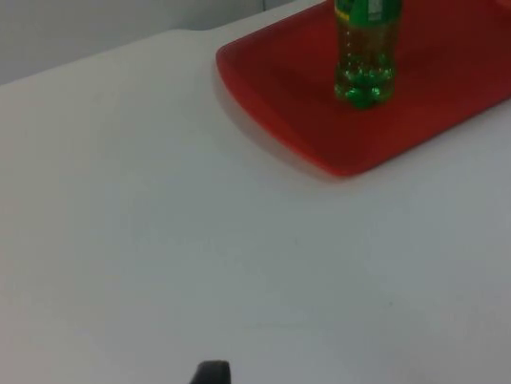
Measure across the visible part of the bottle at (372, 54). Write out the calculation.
True size ≈ 5.2 cm
Edge pixels: (338, 54), (393, 54)
Size in the image = 393 − 338 = 55 px
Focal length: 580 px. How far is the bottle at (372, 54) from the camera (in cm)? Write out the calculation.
Depth = focal length × true size ÷ size in the image = 580 × 5.2 ÷ 55 = 54.8 cm
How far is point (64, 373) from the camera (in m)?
0.450
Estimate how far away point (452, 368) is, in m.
0.419
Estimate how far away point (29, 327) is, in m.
0.481
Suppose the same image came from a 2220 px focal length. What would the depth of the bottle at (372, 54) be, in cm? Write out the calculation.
Depth = focal length × true size ÷ size in the image = 2220 × 5.2 ÷ 55 = 209.9 cm
